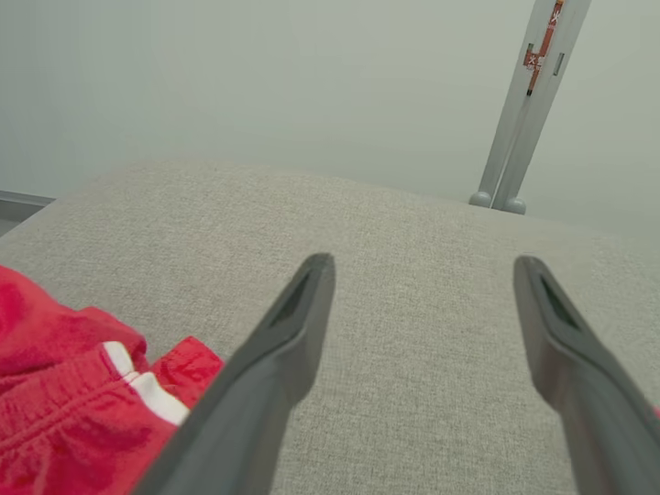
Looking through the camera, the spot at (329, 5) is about 68 cm away.
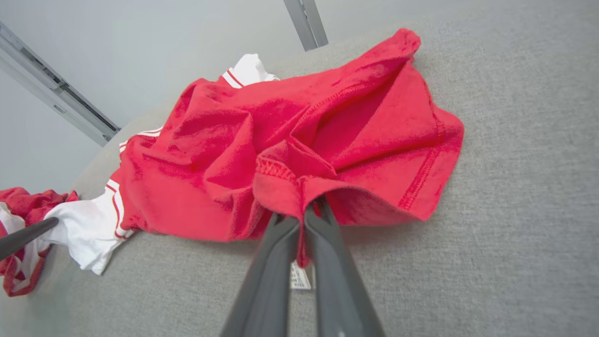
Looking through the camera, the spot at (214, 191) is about 21 cm away.
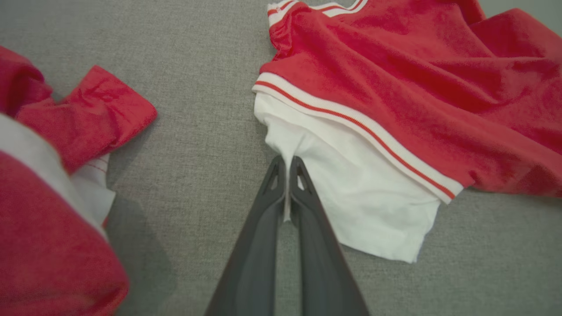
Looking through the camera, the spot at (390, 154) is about 15 cm away.
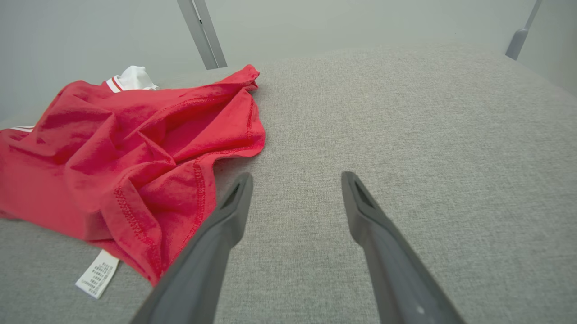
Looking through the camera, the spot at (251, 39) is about 69 cm away.
